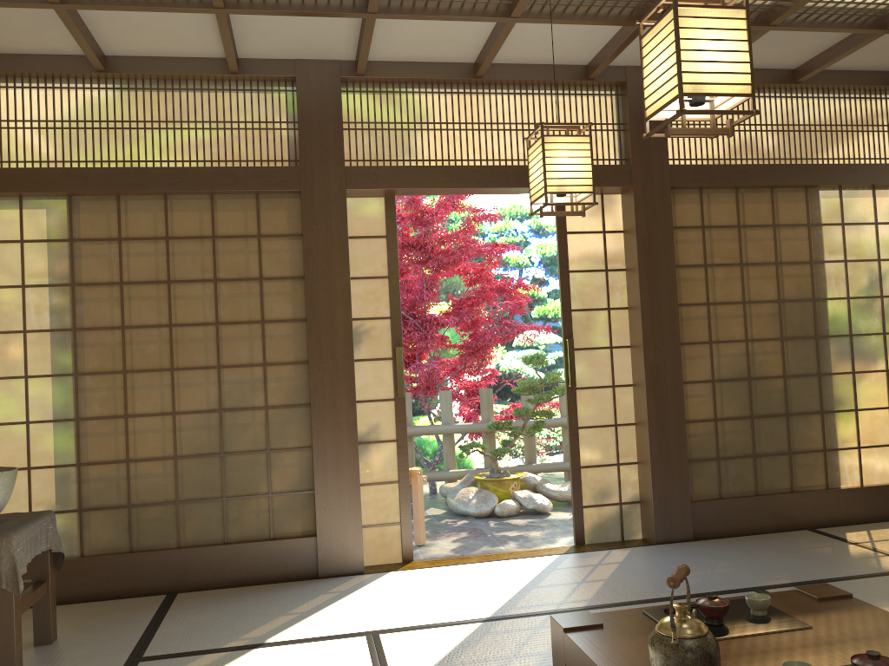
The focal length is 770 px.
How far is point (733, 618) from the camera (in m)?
2.377
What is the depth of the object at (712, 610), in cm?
234.5
